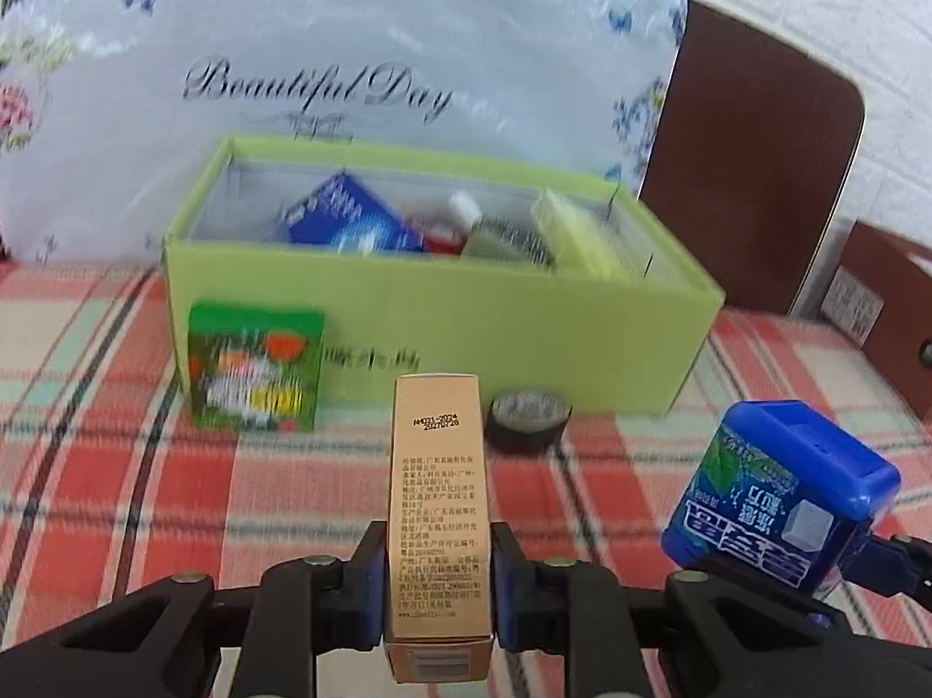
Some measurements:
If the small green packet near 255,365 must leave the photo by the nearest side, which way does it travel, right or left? left
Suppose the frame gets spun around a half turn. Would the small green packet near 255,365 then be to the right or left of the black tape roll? right
